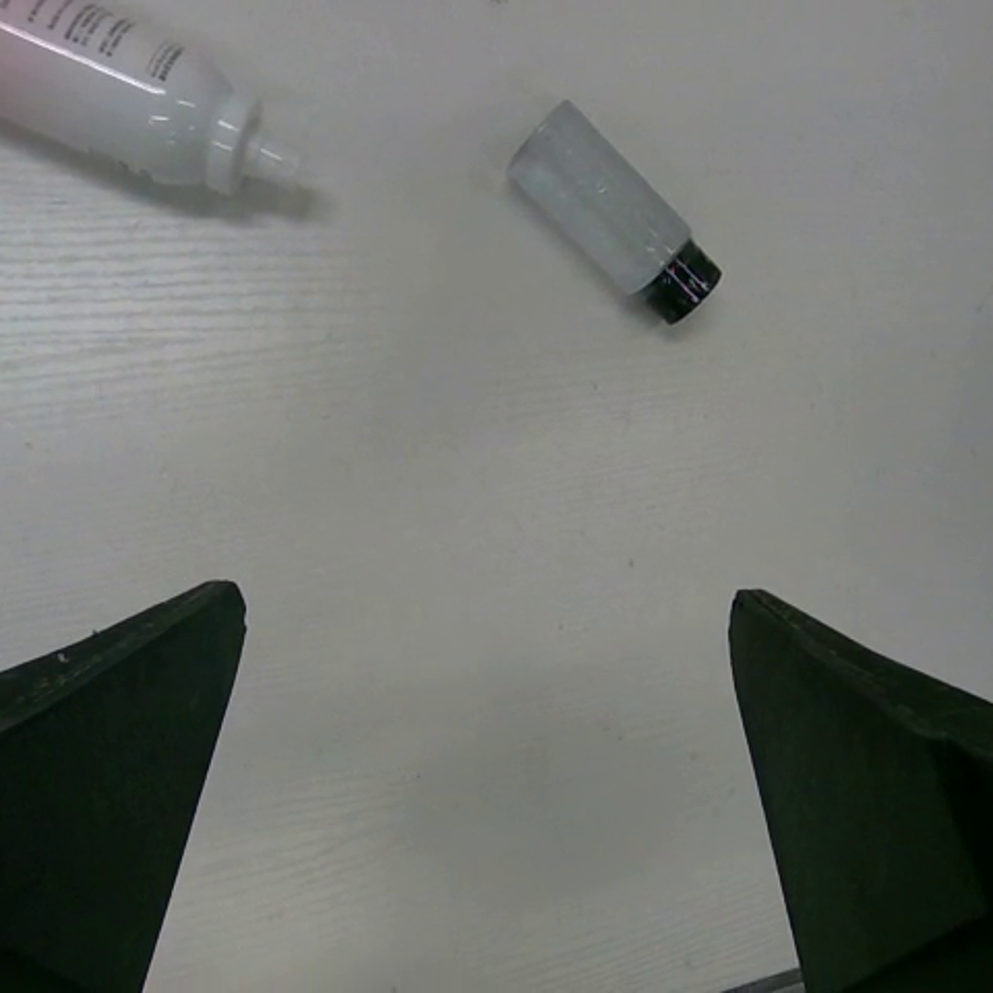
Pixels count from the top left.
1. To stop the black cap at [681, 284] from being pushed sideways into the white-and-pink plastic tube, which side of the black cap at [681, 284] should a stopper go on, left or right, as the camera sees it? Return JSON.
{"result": "left"}
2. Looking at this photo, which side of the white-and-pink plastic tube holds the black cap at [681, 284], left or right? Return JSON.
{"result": "right"}
